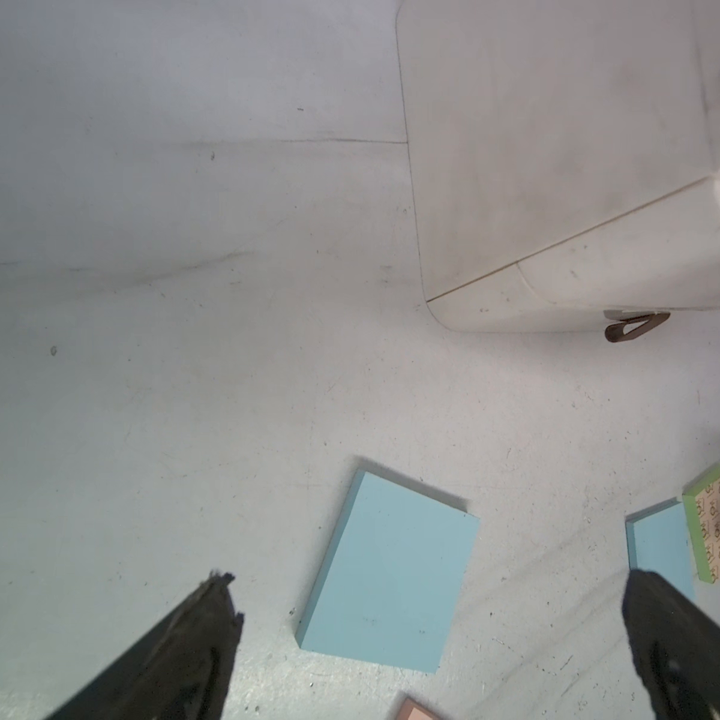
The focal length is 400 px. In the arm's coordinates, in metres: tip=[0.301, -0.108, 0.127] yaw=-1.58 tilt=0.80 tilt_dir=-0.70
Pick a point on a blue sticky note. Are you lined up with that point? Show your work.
Blue sticky note: pixel (383, 598)
Going straight down, the gripper lands at: (288, 501)
Offset right in the picture ≈ 0.045 m
Offset up in the picture ≈ -0.048 m
Picture right, in the arm's axes = (cos(yaw), sin(yaw)) = (cos(-1.58), sin(-1.58)) = (-0.009, -1.000)
Picture up, in the arm's axes = (-sin(yaw), cos(yaw)) = (1.000, -0.009)
Move = offset right * picture right + offset up * picture up = 0.045 * (-0.009, -1.000) + (-0.048) * (1.000, -0.009) = (-0.048, -0.045) m
Target = tip + move = (0.301, -0.108) + (-0.048, -0.045) = (0.253, -0.153) m
Length of the move = sqrt((-0.048)^2 + (-0.045)^2) = 0.066 m
Lined up (within 0.02 m)? 0.066 >= 0.02, so no
